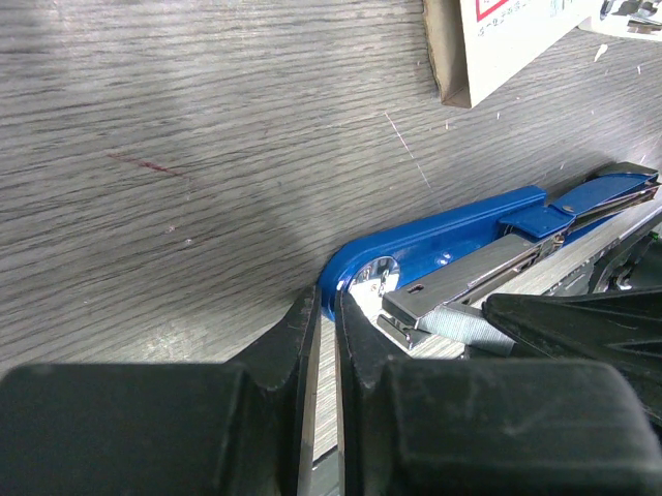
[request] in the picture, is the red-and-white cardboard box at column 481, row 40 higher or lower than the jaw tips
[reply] higher
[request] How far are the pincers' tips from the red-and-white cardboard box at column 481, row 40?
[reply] 9.7 centimetres
